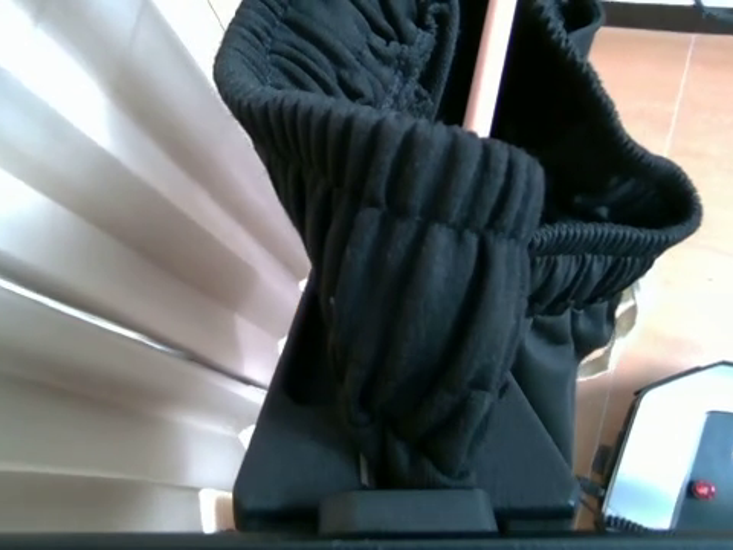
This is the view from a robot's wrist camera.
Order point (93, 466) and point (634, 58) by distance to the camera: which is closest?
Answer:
Point (93, 466)
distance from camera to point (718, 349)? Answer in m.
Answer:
1.16 m
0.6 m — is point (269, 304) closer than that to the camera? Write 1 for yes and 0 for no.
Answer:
0
